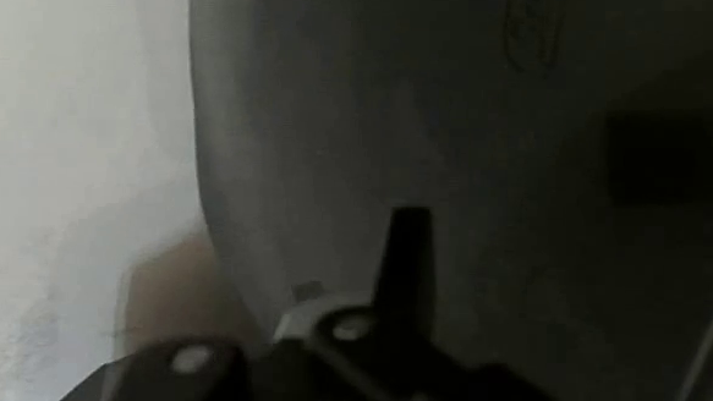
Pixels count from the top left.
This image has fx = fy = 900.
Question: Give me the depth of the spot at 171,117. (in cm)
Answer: 49.4 cm

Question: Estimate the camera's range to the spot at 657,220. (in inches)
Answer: 6.3 in

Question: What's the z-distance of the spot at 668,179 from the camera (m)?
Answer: 0.155 m

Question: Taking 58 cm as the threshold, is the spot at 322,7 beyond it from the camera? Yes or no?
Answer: no

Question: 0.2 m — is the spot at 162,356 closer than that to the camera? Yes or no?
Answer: yes

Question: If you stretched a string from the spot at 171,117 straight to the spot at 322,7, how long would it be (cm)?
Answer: 27.0 cm

